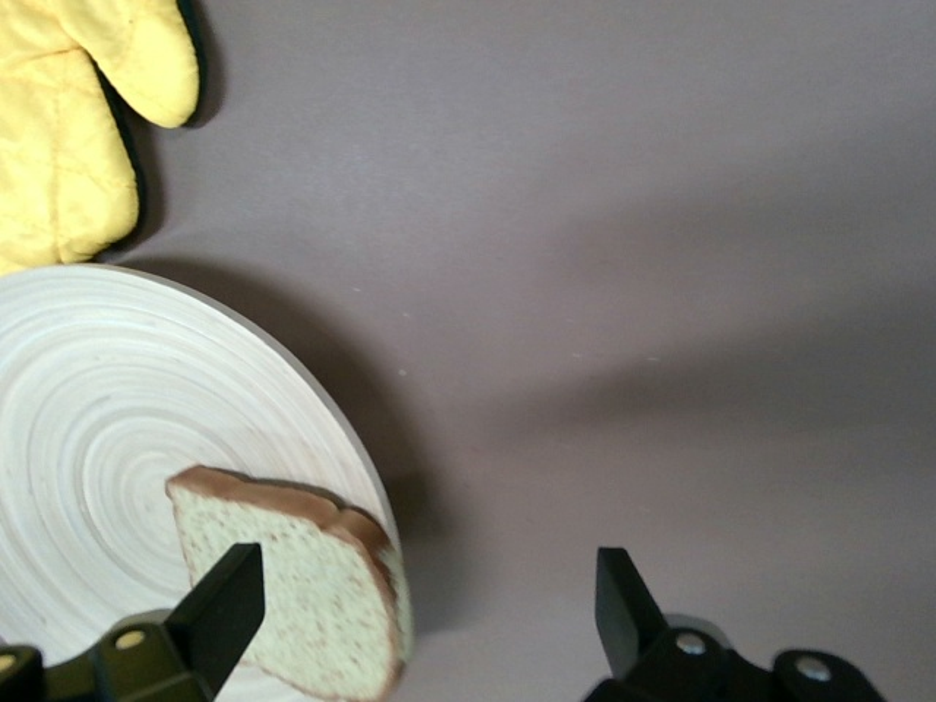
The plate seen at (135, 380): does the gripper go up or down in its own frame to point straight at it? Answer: It's up in the gripper's frame.
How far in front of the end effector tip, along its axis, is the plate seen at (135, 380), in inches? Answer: Around 5.6 inches to go.
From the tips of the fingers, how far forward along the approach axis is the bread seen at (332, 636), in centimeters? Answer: Approximately 10.1 centimeters.
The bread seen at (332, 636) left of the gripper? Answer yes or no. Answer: Yes
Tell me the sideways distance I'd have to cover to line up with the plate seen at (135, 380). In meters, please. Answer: Roughly 0.168 meters left.
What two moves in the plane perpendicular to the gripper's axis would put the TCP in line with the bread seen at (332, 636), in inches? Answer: Go 2.2 inches left and 3.6 inches down.
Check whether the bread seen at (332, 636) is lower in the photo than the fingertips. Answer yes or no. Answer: Yes.
